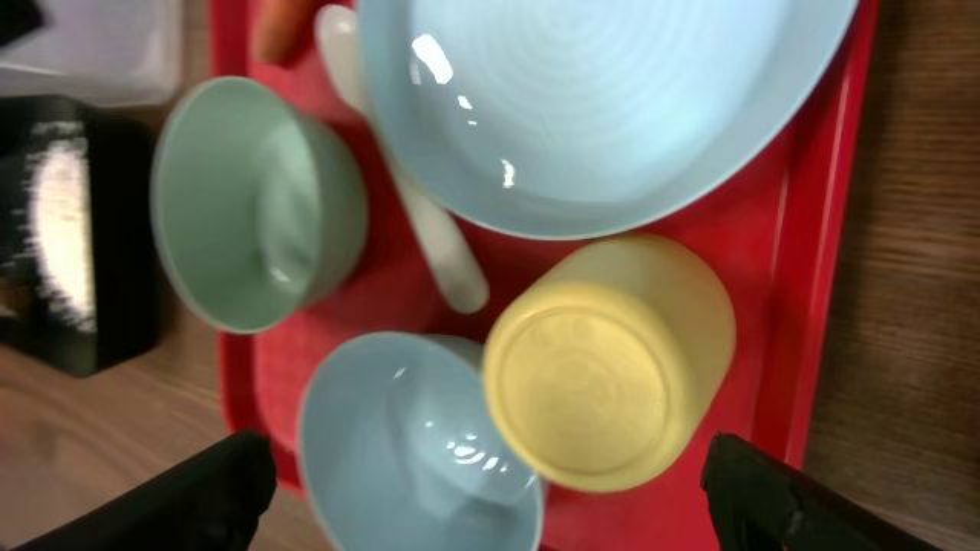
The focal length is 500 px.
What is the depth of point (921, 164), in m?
0.16
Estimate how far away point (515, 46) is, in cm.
20.8
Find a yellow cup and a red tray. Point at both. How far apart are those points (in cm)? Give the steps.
Yellow cup: at (610, 345), depth ≈ 12.0 cm
Red tray: at (760, 228), depth ≈ 17.8 cm
Gap in the image plane ≈ 7.6 cm
Depth gap = 17.8 - 12.0 = 5.8 cm
Total distance = sqrt(gap in the image plane^2 + depth gap^2) = sqrt(7.6^2 + 5.8^2) = 9.6 cm
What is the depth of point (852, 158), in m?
0.15
